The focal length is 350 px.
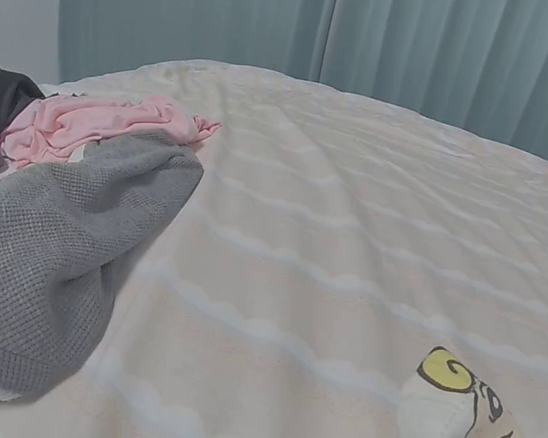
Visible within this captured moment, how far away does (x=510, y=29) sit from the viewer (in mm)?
936

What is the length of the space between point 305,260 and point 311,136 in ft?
1.141

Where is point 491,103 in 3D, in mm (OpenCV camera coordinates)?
(719, -443, 1062)

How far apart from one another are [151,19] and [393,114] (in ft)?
4.284

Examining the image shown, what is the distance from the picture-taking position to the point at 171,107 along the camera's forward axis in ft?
1.556

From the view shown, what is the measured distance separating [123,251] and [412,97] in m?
1.192

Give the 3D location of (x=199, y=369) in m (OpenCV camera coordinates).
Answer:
(-0.046, 0.081, 0.193)

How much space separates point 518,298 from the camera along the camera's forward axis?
256mm

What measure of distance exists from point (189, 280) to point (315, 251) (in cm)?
10.4

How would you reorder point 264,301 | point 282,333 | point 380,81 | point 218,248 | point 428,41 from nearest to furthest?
1. point 282,333
2. point 264,301
3. point 218,248
4. point 428,41
5. point 380,81

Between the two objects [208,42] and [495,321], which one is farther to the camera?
[208,42]

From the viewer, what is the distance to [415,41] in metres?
1.115

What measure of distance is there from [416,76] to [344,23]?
0.324 m

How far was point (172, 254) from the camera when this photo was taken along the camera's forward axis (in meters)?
0.283

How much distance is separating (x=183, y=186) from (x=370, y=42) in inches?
43.02

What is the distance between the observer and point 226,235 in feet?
1.025

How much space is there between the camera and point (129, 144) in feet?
1.293

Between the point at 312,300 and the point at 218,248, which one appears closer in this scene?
the point at 312,300

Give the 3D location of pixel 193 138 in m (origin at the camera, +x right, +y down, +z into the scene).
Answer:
(-0.106, -0.104, 0.479)

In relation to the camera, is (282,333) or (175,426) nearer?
(175,426)

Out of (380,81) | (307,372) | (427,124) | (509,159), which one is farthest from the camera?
(380,81)

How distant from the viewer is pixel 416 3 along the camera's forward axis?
1063 mm

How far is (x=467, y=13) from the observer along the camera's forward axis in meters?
0.992
